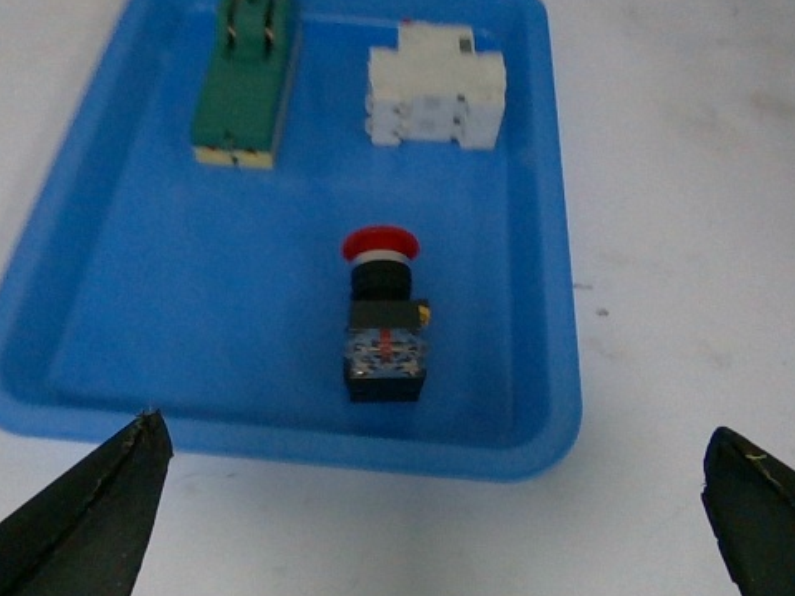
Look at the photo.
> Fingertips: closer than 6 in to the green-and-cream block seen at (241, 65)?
No
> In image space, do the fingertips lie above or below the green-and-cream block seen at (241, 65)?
Below
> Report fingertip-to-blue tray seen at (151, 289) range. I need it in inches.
10.6
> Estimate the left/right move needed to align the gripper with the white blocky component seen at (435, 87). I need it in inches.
1.2 to the right
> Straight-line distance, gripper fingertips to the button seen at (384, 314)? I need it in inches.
7.7
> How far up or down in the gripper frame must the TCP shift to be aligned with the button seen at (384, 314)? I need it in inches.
3.6 down
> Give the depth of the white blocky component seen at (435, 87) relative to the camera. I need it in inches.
14.8
